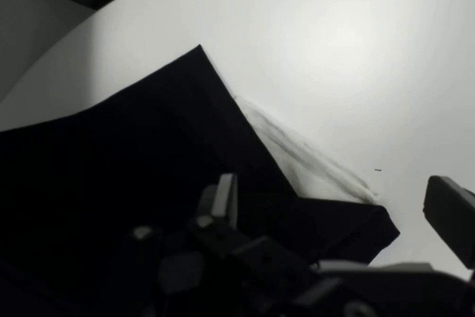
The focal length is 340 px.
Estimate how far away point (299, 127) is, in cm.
28.3
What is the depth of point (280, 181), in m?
0.284
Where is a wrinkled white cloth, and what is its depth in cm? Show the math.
Pixel: (319, 178)
Edges: (286, 176), (310, 143)
Size in pixels = sqrt((310 - 286)^2 + (176 - 143)^2) = 41 px
Real size ≈ 3.4 cm
Distance from the camera = focal length * real size / size in pixels = 340 * 3.4 / 41 = 28.2 cm
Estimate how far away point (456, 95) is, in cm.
25.5
